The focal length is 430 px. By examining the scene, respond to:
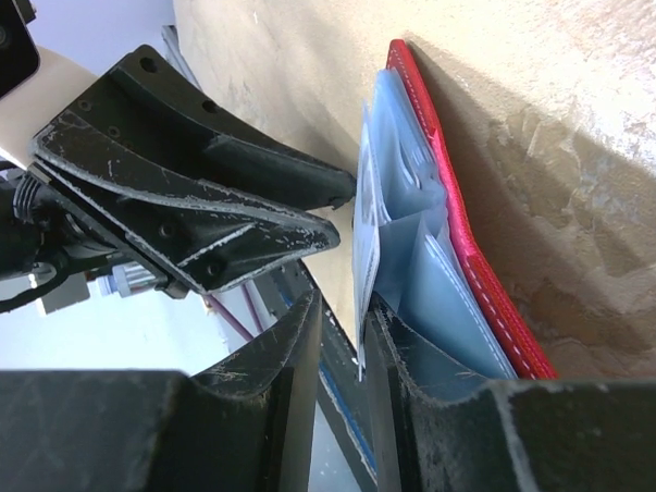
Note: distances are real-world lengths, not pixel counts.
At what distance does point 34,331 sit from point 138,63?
117.73 inches

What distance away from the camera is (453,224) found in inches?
4.54

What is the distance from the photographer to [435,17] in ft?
0.459

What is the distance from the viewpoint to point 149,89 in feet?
0.624

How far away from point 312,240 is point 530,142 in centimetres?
9.1

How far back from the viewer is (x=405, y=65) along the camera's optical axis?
147 millimetres

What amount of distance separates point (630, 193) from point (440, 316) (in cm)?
5.4

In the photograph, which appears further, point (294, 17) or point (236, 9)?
point (236, 9)

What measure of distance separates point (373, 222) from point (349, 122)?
0.101 metres

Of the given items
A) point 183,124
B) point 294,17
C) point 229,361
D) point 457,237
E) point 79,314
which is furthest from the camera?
point 79,314

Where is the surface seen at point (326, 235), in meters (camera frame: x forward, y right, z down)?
(0.175, 0.000, -0.004)

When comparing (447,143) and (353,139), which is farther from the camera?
(353,139)

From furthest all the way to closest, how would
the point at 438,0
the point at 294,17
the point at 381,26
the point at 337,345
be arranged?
the point at 337,345 → the point at 294,17 → the point at 381,26 → the point at 438,0

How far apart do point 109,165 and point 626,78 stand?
17.2 centimetres

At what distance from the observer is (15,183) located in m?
0.233

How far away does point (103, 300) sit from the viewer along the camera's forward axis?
279.5cm

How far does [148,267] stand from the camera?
0.700 ft

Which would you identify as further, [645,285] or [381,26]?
[381,26]

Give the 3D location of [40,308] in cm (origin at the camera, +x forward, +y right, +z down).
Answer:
(114.4, -75.7, 16.5)

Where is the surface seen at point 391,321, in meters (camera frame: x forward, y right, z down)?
(0.109, 0.016, 0.019)

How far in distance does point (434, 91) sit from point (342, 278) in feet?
0.473

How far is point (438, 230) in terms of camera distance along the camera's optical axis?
117 millimetres

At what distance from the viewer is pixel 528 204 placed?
0.126m
